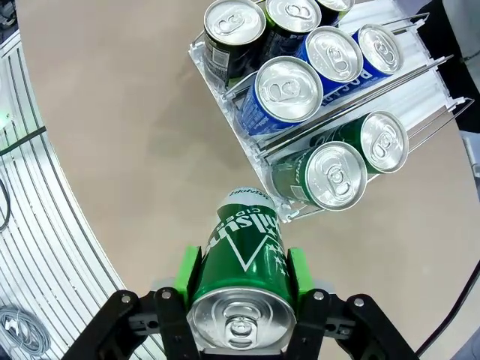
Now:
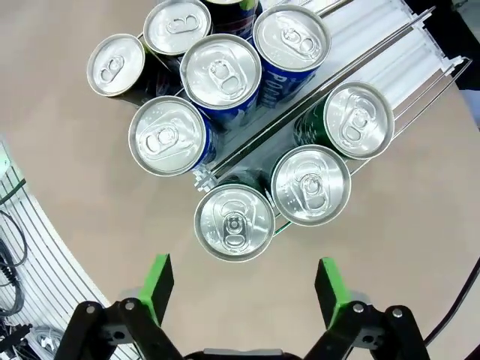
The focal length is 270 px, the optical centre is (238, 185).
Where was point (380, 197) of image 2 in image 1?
[392, 200]
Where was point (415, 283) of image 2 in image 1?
[411, 283]
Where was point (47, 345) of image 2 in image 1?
[11, 328]
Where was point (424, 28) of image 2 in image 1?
[437, 70]
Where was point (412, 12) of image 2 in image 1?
[430, 56]
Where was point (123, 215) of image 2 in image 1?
[159, 181]
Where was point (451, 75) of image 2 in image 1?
[453, 112]
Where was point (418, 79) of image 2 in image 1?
[428, 109]
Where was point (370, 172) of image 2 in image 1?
[387, 177]
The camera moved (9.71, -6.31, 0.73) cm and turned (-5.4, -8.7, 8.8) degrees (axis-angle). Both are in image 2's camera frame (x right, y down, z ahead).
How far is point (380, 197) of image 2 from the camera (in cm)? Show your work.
Same point in image 1: (392, 200)
Lens distortion: too large to triangulate
Depth by eye ≈ 30.4 cm
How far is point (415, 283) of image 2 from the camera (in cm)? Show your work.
Same point in image 1: (411, 283)
Lens distortion: too large to triangulate
Depth by eye ≈ 31.6 cm
